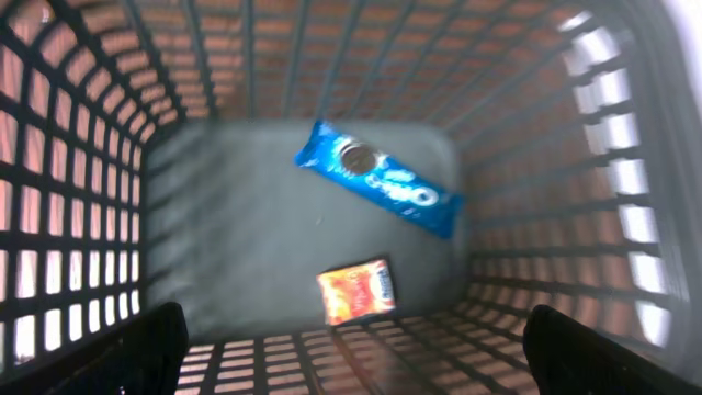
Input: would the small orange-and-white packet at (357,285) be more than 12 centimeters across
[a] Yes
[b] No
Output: [b]
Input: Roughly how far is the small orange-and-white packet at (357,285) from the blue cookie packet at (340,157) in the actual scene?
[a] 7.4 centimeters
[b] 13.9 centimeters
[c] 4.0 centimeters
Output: [b]
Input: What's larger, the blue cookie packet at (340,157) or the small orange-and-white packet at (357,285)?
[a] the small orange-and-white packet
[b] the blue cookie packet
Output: [b]
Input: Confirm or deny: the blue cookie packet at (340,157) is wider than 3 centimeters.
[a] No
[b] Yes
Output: [b]
